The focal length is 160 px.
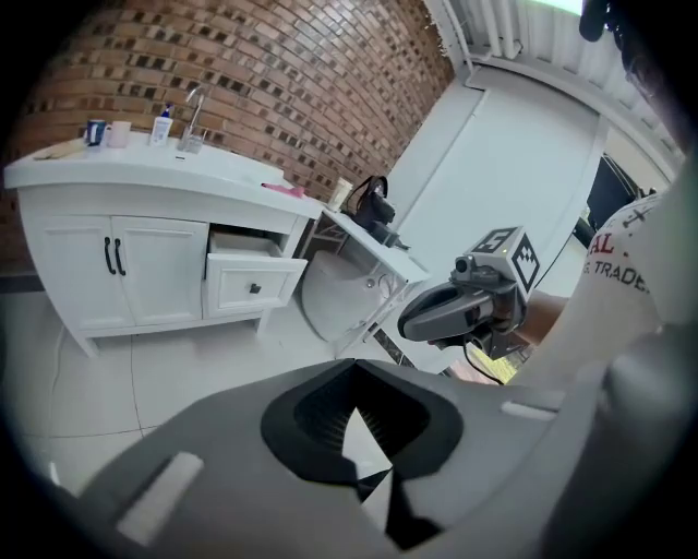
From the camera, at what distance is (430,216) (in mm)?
1309

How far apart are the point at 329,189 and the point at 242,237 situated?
932mm

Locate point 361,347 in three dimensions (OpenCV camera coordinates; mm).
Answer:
(82, 547, 1205)

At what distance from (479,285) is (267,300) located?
633mm

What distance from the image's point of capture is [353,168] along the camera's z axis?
127.4 centimetres

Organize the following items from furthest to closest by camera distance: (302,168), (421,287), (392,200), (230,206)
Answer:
(392,200), (421,287), (302,168), (230,206)

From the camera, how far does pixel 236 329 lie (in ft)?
2.719

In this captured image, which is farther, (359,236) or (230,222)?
(359,236)

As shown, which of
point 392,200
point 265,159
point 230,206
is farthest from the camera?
point 392,200

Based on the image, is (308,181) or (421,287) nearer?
(308,181)

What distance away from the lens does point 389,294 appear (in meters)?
0.921

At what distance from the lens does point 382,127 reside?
45.09 inches

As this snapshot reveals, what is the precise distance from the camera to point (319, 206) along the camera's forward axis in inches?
25.13

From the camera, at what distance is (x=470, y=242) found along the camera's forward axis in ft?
3.631

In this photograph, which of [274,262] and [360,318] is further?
[360,318]

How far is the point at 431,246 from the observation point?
1290 mm

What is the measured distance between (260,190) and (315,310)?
0.853 meters

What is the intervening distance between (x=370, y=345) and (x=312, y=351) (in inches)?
19.29

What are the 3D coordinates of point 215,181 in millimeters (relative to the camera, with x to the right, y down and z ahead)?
(-370, -260, 338)

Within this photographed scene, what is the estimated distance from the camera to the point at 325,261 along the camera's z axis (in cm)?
118.4

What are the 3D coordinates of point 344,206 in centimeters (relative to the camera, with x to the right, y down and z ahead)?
(-5.9, -61.1, 137.7)

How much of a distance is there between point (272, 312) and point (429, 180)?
5.668 ft

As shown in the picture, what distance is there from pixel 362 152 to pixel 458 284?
4.893 feet
